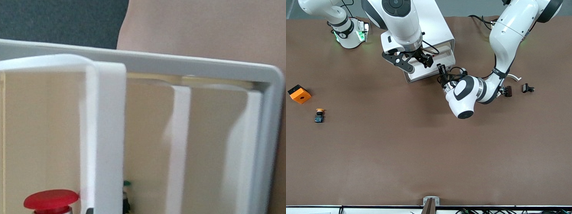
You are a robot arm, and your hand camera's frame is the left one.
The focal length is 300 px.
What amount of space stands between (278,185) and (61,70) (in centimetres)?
18.8

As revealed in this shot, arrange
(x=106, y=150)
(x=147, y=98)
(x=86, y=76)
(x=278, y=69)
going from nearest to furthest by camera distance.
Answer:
(x=106, y=150) → (x=86, y=76) → (x=278, y=69) → (x=147, y=98)

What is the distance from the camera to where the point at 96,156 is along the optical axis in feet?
0.39

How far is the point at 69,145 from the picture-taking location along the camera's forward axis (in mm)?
285

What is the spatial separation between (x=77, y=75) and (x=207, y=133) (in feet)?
0.40

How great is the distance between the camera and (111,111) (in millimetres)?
120

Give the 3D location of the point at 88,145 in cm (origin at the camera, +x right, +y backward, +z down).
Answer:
(-3.0, -15.8, 2.1)

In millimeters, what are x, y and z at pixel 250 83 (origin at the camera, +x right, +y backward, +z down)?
(82, -232, -17)

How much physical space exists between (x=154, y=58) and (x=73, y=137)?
0.13 meters

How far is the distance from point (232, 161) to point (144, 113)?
0.09 meters

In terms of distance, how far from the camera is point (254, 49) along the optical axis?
0.894 feet

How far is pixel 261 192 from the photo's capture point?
23.9 centimetres

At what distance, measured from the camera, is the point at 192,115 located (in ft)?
0.70

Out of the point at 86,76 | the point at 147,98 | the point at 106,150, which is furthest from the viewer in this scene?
the point at 147,98

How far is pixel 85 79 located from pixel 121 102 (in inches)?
2.31

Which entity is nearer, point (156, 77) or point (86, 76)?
point (86, 76)

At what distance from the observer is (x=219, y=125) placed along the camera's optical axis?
25.2 cm

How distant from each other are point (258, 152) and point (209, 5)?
0.18 metres

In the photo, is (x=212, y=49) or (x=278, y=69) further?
(x=212, y=49)

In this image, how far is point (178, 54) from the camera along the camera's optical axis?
39.7cm

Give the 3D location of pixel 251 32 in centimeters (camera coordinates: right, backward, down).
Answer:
(9.7, -27.7, -6.7)

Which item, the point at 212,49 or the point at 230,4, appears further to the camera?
the point at 212,49

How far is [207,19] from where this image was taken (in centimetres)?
34.1
